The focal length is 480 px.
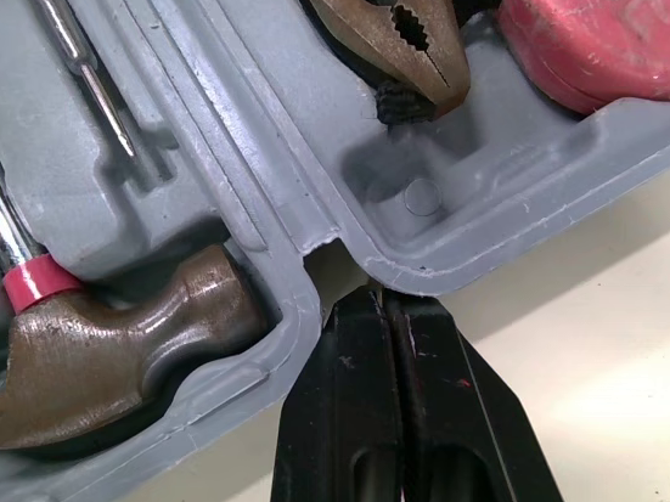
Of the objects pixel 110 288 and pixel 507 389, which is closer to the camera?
pixel 507 389

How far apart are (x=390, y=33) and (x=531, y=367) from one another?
0.07 meters

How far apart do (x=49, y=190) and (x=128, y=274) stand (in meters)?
0.02

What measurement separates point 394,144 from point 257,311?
45 mm

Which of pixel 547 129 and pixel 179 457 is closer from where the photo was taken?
pixel 179 457

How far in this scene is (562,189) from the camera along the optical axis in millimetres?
85

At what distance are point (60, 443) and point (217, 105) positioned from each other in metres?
0.07

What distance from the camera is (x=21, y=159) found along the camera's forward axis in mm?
96

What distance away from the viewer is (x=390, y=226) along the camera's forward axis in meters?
0.10

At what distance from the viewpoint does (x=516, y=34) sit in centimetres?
10.1

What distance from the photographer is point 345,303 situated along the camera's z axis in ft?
0.29

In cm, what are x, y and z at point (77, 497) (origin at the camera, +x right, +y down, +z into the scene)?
(-4.5, 4.3, 8.1)

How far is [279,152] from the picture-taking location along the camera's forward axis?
0.302ft

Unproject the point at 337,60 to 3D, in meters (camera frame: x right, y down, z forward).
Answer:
(0.000, -0.038, 0.097)

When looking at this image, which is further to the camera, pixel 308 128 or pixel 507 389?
pixel 308 128

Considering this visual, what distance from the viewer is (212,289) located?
0.09 meters

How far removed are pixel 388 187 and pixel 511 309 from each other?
0.121ft

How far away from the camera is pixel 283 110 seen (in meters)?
0.09

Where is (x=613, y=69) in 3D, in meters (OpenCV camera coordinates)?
(0.051, -0.033, 0.088)

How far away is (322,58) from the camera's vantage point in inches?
3.81
